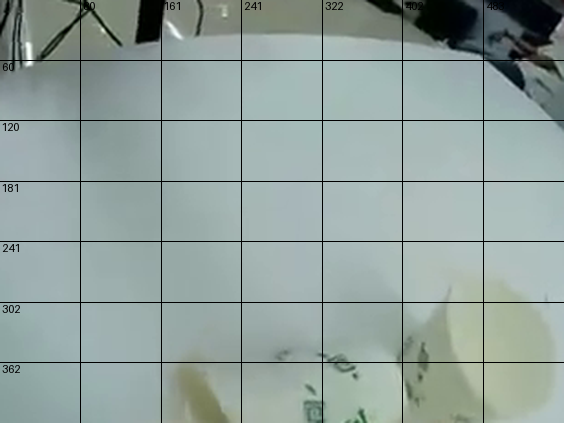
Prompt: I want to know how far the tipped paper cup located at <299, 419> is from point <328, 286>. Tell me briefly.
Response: About 0.13 metres, straight-line.

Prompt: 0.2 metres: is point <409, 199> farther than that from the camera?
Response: yes

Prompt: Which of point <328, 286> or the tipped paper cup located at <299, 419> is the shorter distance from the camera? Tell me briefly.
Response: Closer: the tipped paper cup located at <299, 419>

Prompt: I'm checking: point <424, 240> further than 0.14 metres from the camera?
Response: yes

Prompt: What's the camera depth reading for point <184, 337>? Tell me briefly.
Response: Looks like 0.19 metres.

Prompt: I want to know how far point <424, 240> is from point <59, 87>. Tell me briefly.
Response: About 0.35 metres apart.

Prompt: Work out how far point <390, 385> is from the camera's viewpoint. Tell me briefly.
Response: Around 0.15 metres.

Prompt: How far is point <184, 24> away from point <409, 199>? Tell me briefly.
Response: Somewhere around 2.08 metres.

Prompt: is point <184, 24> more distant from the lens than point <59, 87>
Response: yes

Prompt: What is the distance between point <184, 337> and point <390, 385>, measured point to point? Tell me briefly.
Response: Roughly 0.11 metres.

